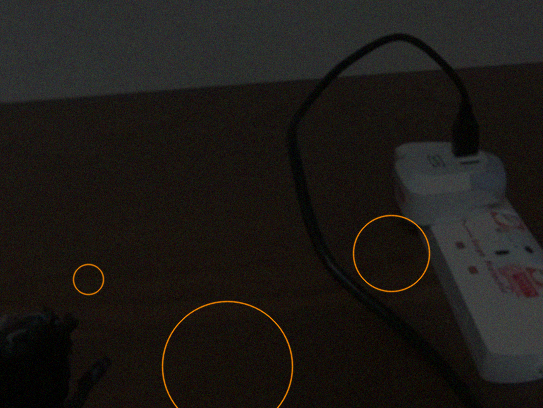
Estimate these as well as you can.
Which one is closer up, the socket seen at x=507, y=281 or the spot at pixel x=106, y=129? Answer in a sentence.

Between the socket seen at x=507, y=281 and the spot at pixel x=106, y=129, the one more in the foreground is the socket seen at x=507, y=281.

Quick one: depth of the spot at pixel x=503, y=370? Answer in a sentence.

From where the picture was taken, the spot at pixel x=503, y=370 is about 27.0 centimeters away.

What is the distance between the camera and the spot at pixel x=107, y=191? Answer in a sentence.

In this image, the depth of the spot at pixel x=107, y=191 is roughly 46.4 centimeters.

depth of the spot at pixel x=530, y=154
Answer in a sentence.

The spot at pixel x=530, y=154 lies at roughly 45.0 centimeters from the camera.

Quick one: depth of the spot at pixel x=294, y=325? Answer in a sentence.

The z-distance from the camera to the spot at pixel x=294, y=325 is 32.4 centimeters.

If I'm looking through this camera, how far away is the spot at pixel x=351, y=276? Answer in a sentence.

The picture puts the spot at pixel x=351, y=276 at a depth of 35.1 centimeters.

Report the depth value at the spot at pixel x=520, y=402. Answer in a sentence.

The spot at pixel x=520, y=402 is at a depth of 26.5 centimeters.

